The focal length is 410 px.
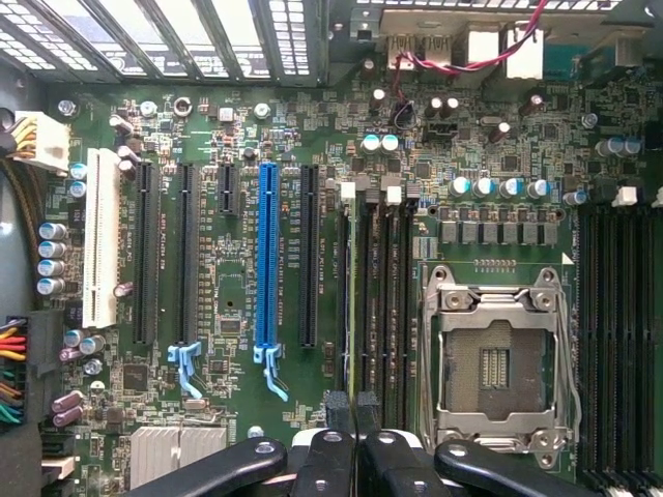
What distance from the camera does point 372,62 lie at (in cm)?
20.2

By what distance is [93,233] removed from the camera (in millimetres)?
195

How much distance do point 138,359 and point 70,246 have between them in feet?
0.22

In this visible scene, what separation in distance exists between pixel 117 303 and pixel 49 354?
0.121ft

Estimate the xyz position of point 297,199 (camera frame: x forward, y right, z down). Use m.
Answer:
(0.211, -0.017, -0.028)

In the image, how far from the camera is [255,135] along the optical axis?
0.21 metres

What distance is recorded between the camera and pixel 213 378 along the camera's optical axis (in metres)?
0.21

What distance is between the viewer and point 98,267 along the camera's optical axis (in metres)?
0.20

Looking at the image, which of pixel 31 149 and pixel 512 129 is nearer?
pixel 31 149

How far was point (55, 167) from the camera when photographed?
0.655 ft

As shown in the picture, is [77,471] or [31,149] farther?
[77,471]

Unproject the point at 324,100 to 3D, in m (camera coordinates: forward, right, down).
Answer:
(0.212, -0.003, -0.079)

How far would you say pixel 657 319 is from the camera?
8.33 inches

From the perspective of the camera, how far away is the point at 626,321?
209 millimetres

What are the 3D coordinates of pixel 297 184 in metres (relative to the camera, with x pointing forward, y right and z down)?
(0.211, -0.017, -0.035)

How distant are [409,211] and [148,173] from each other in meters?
0.13

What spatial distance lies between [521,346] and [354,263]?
96 millimetres

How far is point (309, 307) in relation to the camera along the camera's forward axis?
205mm

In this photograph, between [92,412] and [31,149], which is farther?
[92,412]

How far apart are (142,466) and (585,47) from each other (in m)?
0.30

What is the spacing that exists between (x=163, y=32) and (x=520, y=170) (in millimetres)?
181
